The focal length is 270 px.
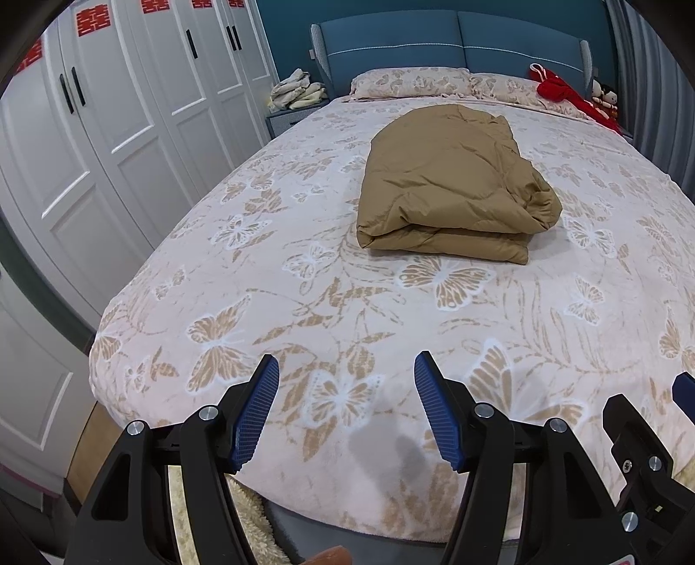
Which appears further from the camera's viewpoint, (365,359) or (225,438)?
(365,359)

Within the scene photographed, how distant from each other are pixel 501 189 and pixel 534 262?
101 mm

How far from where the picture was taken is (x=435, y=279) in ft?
0.975

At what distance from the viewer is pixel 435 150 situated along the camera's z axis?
1.027 ft

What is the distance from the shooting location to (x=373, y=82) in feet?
3.615

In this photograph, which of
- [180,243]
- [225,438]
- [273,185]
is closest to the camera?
[225,438]

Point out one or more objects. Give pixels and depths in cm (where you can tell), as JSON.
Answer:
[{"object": "tan quilted garment", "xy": [452, 183], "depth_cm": 27.6}, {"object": "blue headboard", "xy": [456, 44]}, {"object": "bed", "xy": [304, 304], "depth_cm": 30.7}]

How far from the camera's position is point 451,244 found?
297 millimetres

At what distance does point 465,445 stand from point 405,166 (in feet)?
1.071

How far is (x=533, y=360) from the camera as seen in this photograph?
0.681ft

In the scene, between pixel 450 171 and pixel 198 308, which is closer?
pixel 450 171

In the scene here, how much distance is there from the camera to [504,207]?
0.828 feet

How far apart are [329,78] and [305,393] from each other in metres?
1.922

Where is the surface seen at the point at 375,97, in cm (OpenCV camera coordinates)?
(13.5, -101.6, 113.9)

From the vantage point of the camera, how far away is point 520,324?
23.5cm

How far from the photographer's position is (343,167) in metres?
0.558

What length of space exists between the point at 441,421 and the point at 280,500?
0.627 ft

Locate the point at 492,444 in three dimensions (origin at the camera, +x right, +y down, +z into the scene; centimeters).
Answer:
(4.0, 4.2, 5.8)
